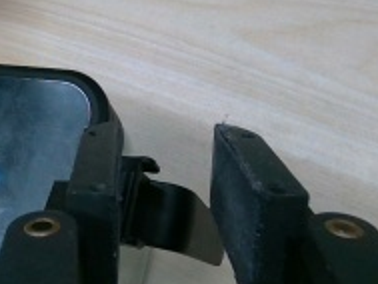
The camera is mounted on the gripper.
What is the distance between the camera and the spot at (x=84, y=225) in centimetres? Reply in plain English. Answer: Looks like 7.3 centimetres.
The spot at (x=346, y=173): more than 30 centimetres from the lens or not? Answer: No.
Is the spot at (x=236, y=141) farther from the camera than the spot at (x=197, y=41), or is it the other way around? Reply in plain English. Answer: I'd go with the spot at (x=197, y=41).
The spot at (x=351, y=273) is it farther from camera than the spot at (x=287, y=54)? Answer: No.
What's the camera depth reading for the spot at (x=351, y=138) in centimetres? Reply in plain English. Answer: I'd estimate 20.0 centimetres.
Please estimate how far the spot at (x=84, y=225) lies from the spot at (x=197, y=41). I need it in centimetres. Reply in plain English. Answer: roughly 17.2 centimetres
